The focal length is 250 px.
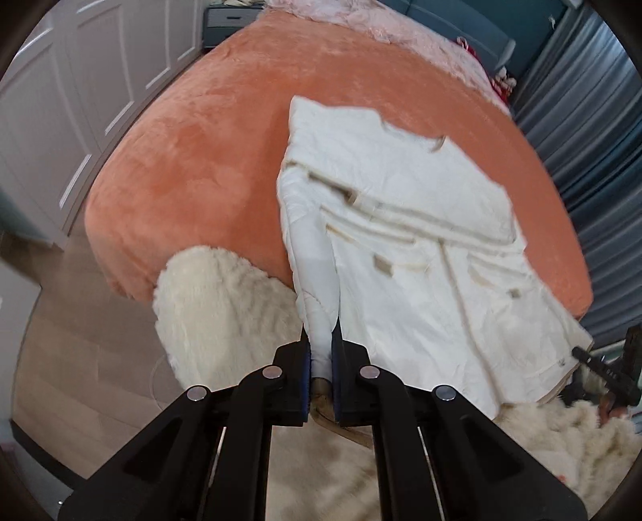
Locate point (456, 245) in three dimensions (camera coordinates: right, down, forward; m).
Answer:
(0.202, -0.022, 0.323)

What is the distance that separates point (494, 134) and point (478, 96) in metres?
0.552

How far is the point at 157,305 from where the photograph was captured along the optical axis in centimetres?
21.5

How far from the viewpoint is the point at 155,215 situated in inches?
10.29

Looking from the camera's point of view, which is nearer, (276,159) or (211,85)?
(276,159)

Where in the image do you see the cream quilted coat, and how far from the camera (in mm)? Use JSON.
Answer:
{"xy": [405, 249], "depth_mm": 281}

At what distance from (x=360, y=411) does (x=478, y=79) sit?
195.9 cm

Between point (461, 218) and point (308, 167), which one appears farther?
point (461, 218)

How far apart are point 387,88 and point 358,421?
2.658 feet

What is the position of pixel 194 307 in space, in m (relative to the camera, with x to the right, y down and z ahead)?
(-0.116, 0.044, 0.204)

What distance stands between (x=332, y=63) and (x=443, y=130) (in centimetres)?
39.5

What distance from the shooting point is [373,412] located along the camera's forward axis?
0.063 metres

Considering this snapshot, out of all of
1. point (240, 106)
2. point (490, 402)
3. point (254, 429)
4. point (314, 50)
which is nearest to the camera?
point (254, 429)

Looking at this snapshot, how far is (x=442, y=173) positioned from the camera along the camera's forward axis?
384 mm

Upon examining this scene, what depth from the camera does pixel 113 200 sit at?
0.816 ft

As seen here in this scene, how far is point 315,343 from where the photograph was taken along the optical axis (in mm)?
98

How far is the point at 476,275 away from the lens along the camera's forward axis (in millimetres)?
312

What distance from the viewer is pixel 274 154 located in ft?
1.176

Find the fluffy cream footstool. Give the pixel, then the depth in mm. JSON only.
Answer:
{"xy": [225, 305], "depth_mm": 210}

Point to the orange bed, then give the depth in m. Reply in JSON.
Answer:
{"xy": [225, 132], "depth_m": 0.351}
